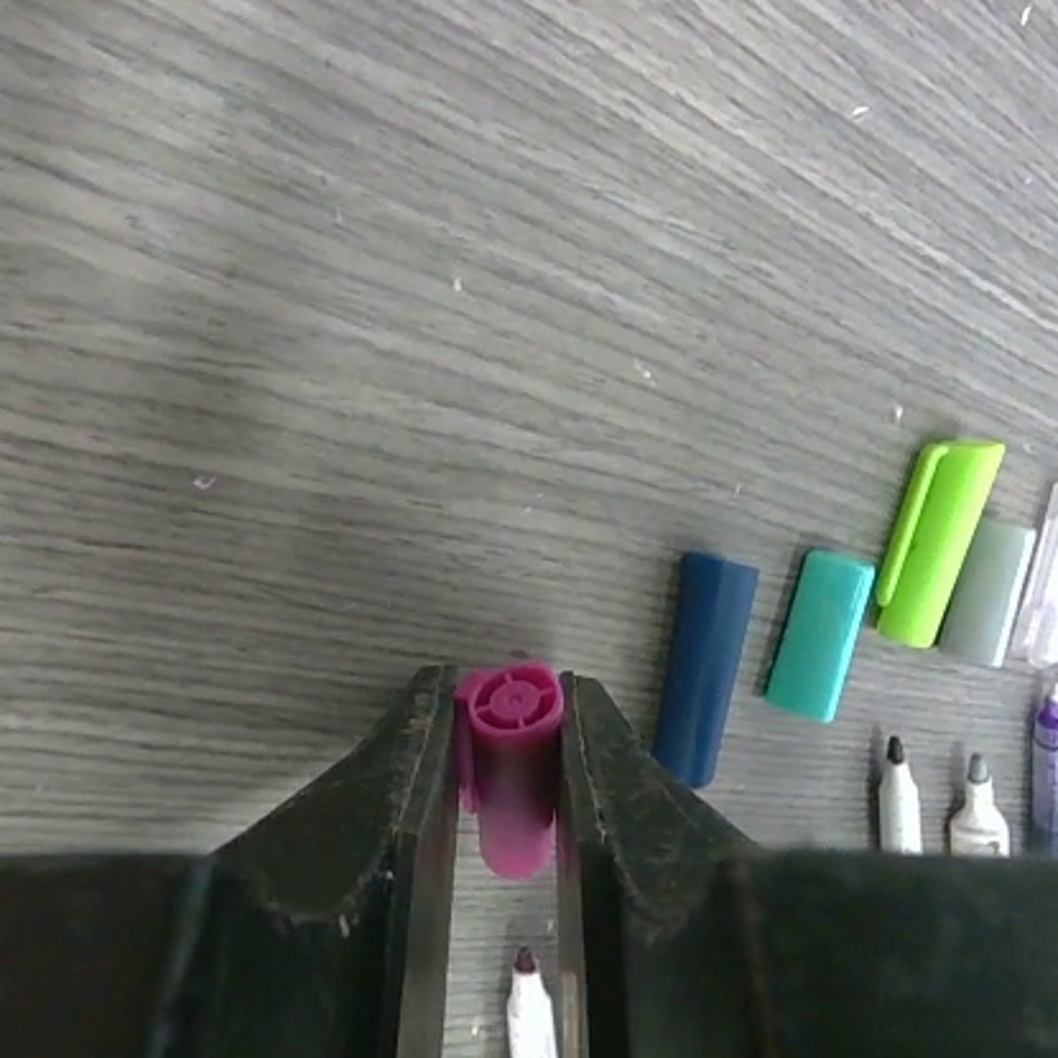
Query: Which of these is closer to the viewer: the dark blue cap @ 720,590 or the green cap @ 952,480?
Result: The dark blue cap.
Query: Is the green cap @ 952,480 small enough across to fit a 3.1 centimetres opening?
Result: Yes.
